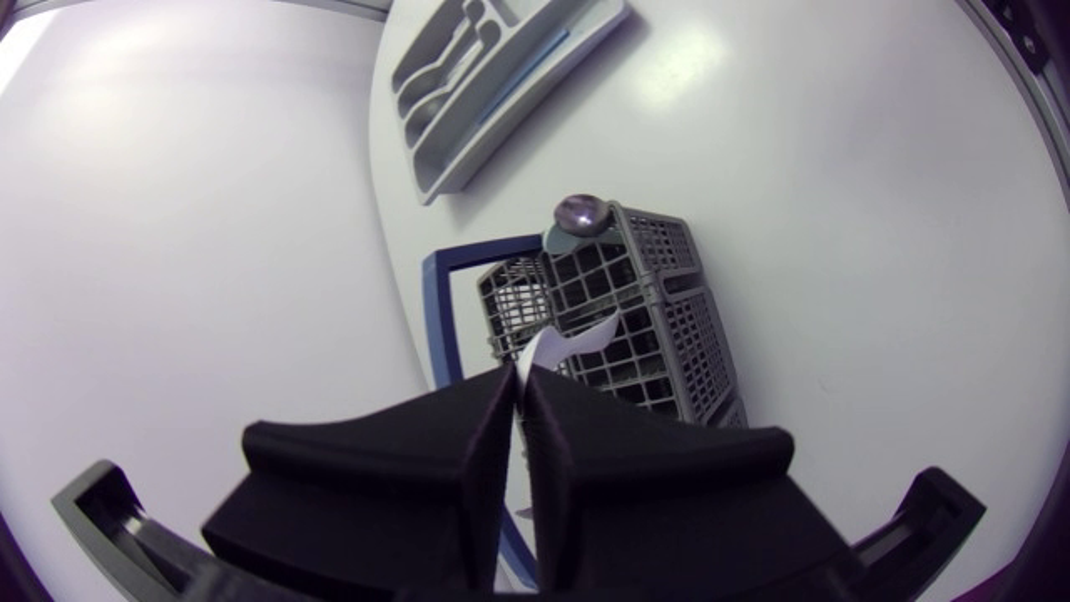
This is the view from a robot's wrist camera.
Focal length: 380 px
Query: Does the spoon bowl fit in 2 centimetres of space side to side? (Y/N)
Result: N
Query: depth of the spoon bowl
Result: 21.8 centimetres
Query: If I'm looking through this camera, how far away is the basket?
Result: 20.1 centimetres
